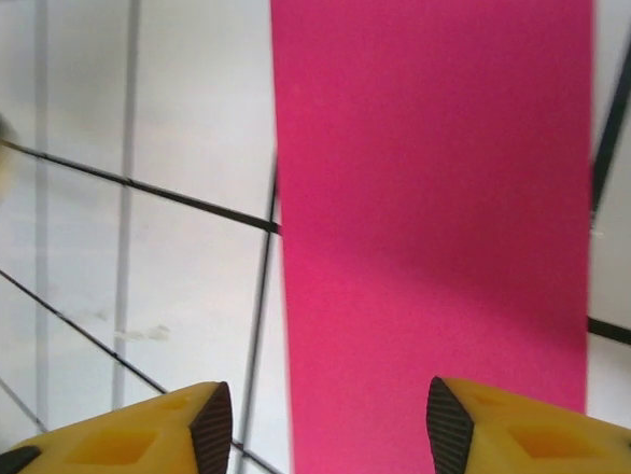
Any idea how far the point at (160, 206) is from the point at (409, 110) (cm)?

Just about 12.9 centimeters.

hey which is further back, the point at (467, 358) or the point at (190, 376)

The point at (190, 376), I'd say.

between the point at (160, 206) and the point at (390, 125) which is further from camera

The farther one is the point at (160, 206).

please estimate depth for the point at (409, 110)
(in cm)

Somewhere near 12.6 centimeters.

